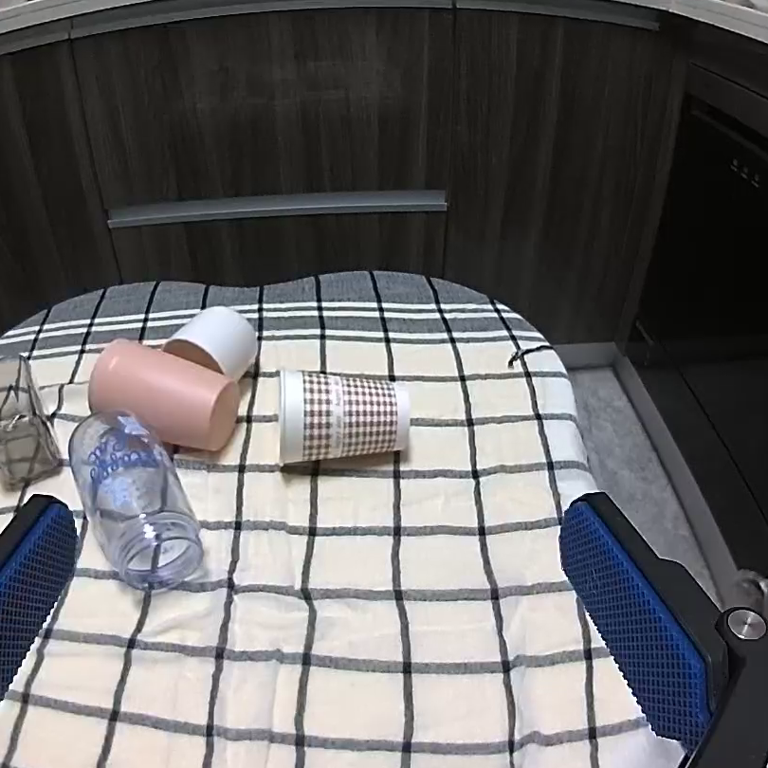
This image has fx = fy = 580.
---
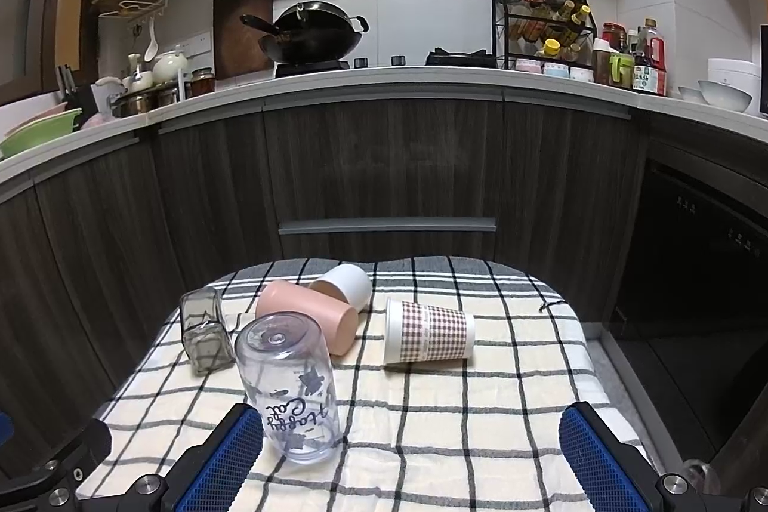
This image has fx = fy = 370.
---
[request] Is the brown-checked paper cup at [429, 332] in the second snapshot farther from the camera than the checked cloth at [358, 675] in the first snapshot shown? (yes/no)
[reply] yes
